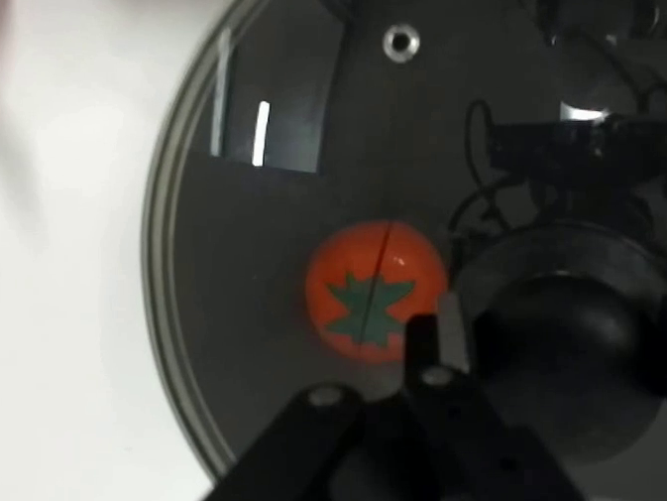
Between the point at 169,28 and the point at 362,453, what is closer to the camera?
the point at 362,453

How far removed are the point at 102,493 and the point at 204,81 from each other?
11.01 inches

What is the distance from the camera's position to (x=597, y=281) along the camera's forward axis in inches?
6.09

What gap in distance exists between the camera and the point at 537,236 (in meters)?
0.168

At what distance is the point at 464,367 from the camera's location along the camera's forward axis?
0.129 m

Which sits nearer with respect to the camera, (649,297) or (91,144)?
(649,297)

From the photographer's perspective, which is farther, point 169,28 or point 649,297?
point 169,28

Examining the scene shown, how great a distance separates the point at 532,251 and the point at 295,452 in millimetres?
83

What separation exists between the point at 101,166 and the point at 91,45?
0.178ft

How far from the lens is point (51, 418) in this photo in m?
0.404

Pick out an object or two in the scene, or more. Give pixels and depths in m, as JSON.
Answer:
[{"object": "black knob", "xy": [573, 355], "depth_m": 0.152}]

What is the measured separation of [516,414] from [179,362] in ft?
0.342

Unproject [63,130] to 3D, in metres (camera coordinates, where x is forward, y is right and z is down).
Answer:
(0.357, -0.123, -0.056)

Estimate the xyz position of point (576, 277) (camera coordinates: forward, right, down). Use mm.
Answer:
(156, 54, 6)

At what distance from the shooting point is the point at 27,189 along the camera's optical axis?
0.372 metres

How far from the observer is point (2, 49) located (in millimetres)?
355

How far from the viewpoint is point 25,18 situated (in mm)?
348

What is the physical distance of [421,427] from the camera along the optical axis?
0.113 m
